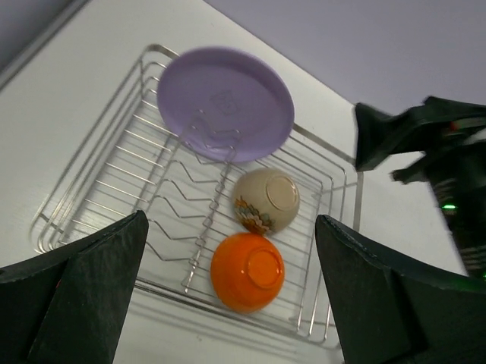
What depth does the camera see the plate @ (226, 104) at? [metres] 0.436 metres.
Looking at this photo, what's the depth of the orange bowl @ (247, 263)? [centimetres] 39.8 centimetres.
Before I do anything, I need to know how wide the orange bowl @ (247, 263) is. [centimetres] 10.5 centimetres.
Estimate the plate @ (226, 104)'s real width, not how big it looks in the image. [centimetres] 19.1 centimetres.
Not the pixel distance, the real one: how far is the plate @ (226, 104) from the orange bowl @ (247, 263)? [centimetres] 22.9 centimetres.
